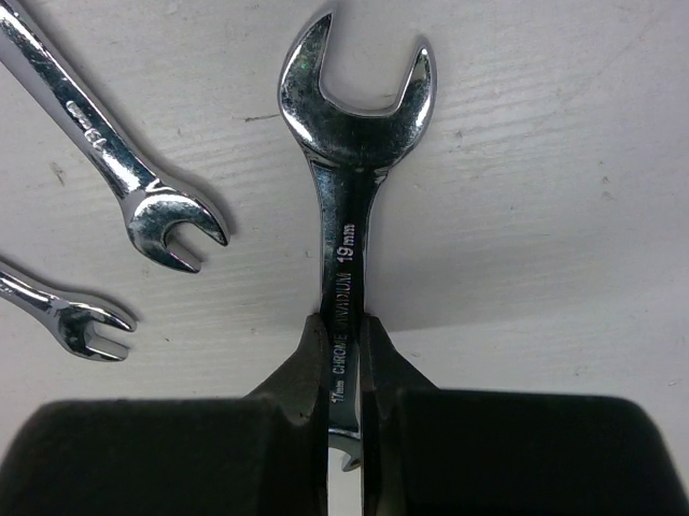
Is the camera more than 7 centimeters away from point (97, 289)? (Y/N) Y.
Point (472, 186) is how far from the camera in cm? 11.9 centimeters.
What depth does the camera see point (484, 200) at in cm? 12.1 centimeters.
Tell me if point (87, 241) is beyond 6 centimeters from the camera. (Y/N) Y.
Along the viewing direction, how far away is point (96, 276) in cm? 13.9 centimeters.
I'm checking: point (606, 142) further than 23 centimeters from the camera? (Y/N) N.
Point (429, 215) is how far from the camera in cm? 12.5 centimeters.
